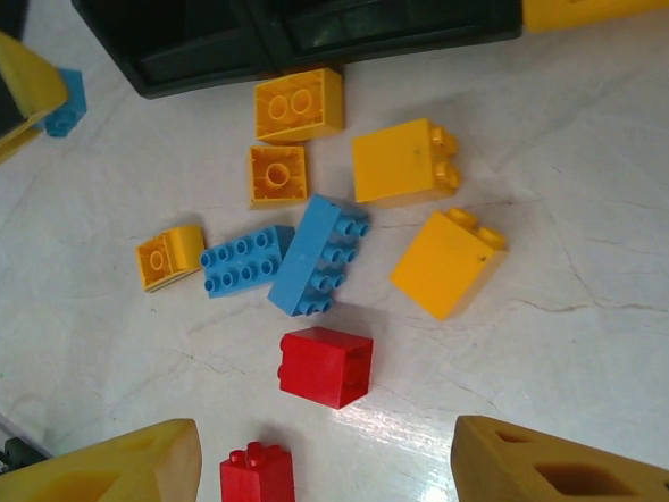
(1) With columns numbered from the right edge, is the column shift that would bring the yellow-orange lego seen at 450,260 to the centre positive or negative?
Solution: positive
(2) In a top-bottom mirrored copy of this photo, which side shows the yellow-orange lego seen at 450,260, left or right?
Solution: right
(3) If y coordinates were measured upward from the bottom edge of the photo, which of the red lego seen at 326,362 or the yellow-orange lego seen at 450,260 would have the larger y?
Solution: the yellow-orange lego
